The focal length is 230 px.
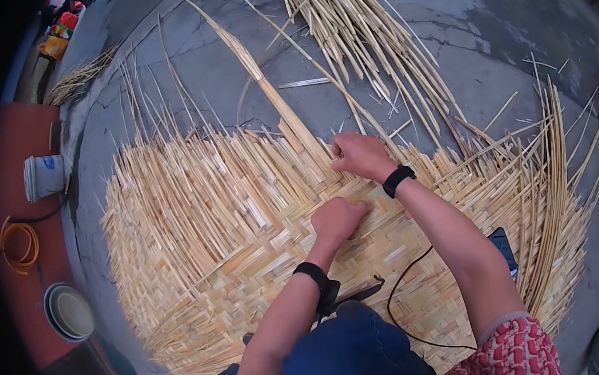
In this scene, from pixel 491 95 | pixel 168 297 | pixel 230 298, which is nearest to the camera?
pixel 491 95

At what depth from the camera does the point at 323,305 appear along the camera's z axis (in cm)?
34.3

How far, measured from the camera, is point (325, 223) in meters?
0.431

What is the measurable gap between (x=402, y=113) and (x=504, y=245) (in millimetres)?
420

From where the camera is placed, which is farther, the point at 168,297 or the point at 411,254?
the point at 168,297

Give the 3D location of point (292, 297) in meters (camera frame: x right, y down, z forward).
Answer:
(-0.014, 0.160, 0.304)

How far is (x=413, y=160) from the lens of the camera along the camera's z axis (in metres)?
0.431

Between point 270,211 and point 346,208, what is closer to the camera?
point 346,208

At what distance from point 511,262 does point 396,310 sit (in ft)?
1.091

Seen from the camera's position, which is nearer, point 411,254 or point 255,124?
point 411,254

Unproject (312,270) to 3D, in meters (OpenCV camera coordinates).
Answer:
(0.018, 0.128, 0.335)

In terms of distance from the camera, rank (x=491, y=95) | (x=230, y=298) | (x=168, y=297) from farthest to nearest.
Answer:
(x=168, y=297)
(x=230, y=298)
(x=491, y=95)

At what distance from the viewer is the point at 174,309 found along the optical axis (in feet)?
2.188

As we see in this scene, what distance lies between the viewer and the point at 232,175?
1.802 feet

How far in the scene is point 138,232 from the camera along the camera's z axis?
69.2 cm

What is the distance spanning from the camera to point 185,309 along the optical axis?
644 mm

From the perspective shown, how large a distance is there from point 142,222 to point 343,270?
718 millimetres

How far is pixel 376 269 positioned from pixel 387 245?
0.207 ft

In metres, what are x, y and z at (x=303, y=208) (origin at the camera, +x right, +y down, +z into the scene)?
(0.009, 0.047, 0.504)

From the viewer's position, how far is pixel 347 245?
0.491m

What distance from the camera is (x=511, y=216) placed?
374 mm

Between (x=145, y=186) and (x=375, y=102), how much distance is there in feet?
2.471

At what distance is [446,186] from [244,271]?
52.4 cm
